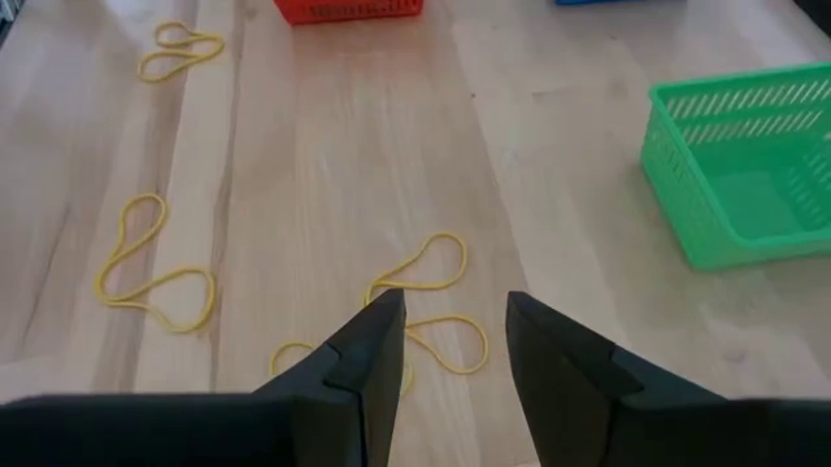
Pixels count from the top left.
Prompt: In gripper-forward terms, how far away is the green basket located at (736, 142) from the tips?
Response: 19.8 centimeters

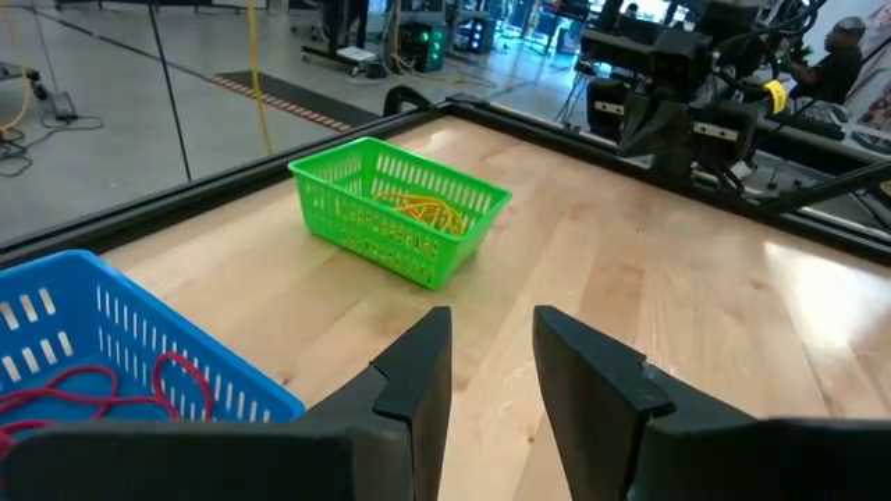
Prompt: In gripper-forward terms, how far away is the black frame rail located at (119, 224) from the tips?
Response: 19.8 centimeters

